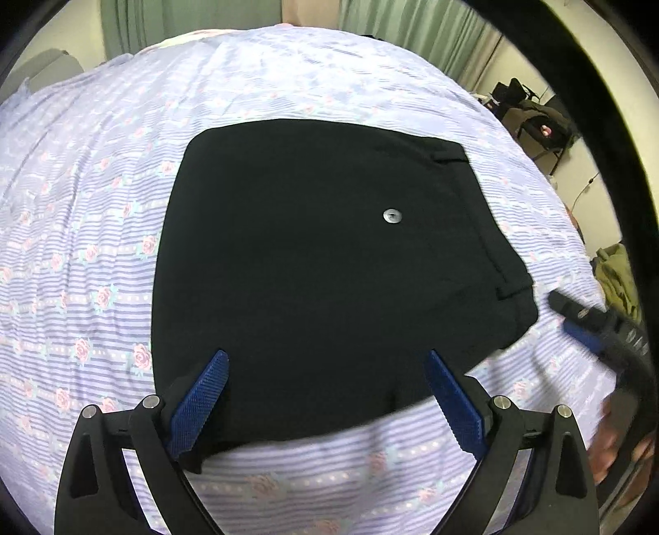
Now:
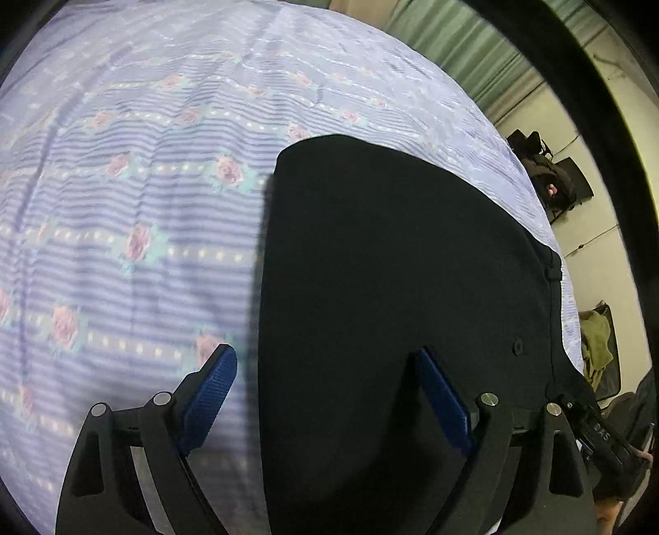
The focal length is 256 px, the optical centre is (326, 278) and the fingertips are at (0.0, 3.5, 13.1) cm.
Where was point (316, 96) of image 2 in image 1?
[223, 111]
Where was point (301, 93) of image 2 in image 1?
[212, 112]
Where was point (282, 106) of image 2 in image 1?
[198, 125]
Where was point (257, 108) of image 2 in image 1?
[183, 131]
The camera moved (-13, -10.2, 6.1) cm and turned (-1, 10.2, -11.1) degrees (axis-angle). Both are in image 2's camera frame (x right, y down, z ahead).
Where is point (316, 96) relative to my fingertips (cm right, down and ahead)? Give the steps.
Same point in image 1: (223, 111)
Lens distortion: too large to triangulate
Depth by eye: about 18.1 cm
Right of the camera: about -0.8 cm
Down from the camera: about -15.9 cm
Offset = (right, down, depth) - fingertips = (-0.8, -15.9, 18.1) - (0.0, 3.5, 13.1) = (-0.8, -19.4, 5.0) cm
Would the fingertips close on that exact spot? no
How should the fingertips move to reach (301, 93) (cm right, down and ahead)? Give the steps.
Same point in image 1: (212, 112)
Lens distortion: too large to triangulate
Depth by eye: about 17.4 cm
Right of the camera: about -2.1 cm
Down from the camera: about -15.8 cm
Offset = (right, down, depth) - fingertips = (-2.1, -15.8, 17.4) - (0.0, 3.5, 13.1) = (-2.1, -19.3, 4.3) cm
Would the fingertips close on that exact spot? no
